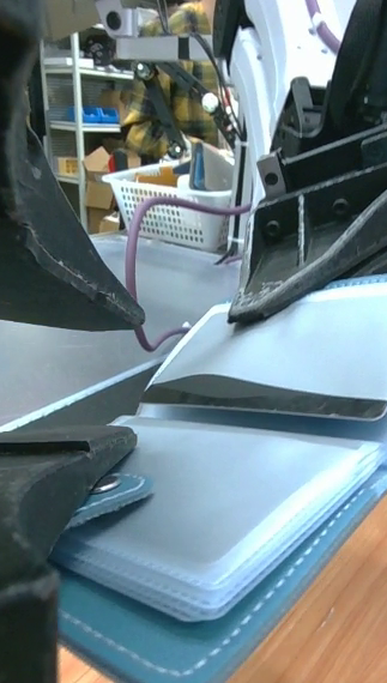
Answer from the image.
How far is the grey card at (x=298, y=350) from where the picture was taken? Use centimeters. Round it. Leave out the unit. 16
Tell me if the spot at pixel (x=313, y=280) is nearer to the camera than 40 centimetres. Yes.
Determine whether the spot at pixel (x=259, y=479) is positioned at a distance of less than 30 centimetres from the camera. Yes.
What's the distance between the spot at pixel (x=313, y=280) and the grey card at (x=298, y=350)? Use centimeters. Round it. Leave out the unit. 4
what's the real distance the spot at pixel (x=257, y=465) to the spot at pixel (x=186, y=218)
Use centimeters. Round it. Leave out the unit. 81
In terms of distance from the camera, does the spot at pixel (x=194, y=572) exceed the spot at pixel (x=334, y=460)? No.
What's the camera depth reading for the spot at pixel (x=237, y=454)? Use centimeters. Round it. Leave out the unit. 13
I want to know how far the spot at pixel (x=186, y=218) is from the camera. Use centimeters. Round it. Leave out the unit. 89
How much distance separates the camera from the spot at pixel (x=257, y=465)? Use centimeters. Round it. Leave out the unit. 12
